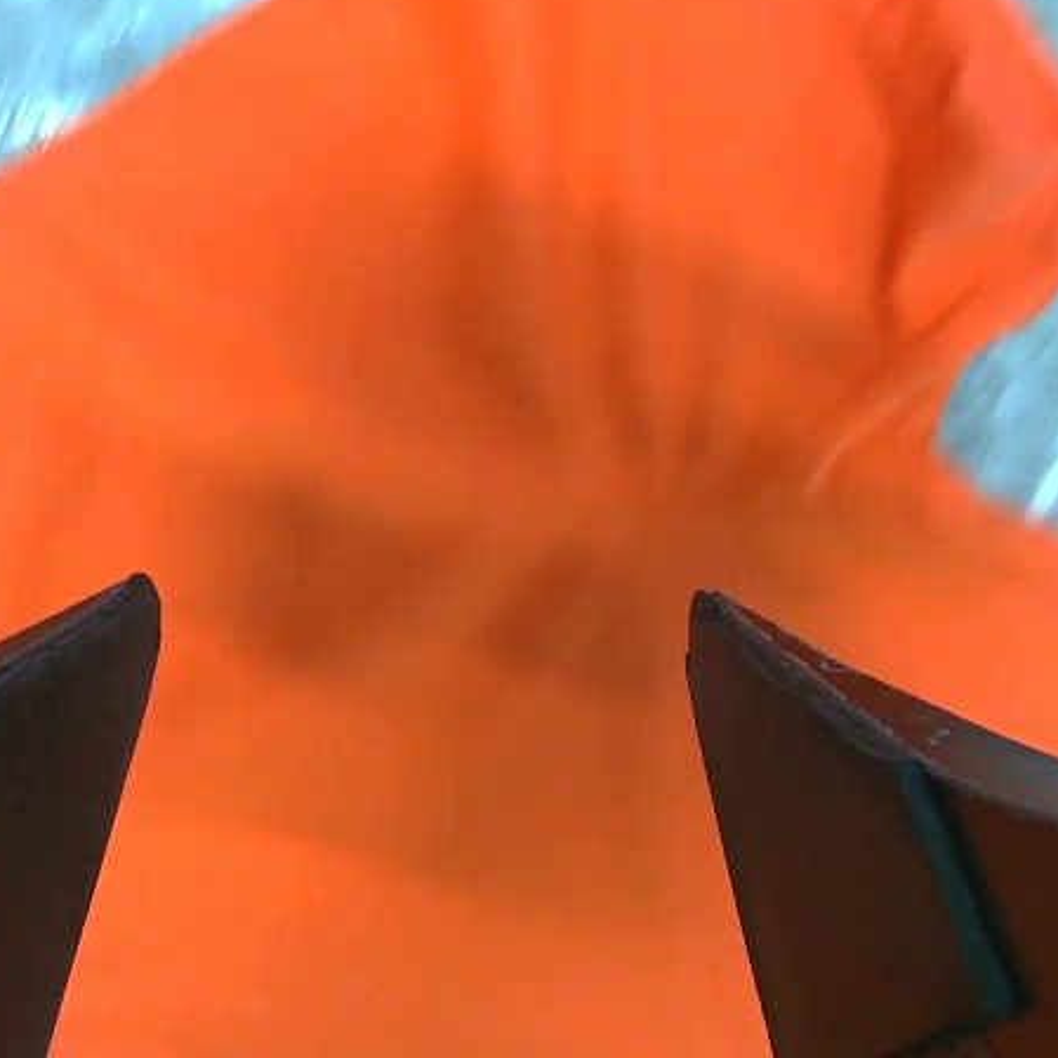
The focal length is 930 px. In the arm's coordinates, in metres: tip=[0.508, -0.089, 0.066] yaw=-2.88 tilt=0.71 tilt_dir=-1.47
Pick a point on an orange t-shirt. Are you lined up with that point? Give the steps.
Orange t-shirt: at (536, 286)
Where the gripper would land if lowered vertically: (398, 541)
Gap right in the image ≈ 0.028 m
Gap up in the image ≈ 0.054 m
Image right, in the arm's axes = (cos(yaw), sin(yaw)) = (cos(-2.88), sin(-2.88)) = (-0.966, -0.259)
Image up, in the arm's axes = (-sin(yaw), cos(yaw)) = (0.259, -0.966)
Move = gap right · image right + gap up · image up = 0.028 · (-0.966, -0.259) + 0.054 · (0.259, -0.966) = (-0.013, -0.059) m
Target = tip + move = (0.508, -0.089) + (-0.013, -0.059) = (0.495, -0.148) m
Distance to move = √((-0.013)² + (-0.059)²) = 0.060 m
Lined up (within 0.02 m)? 0.060 ≥ 0.02, so no
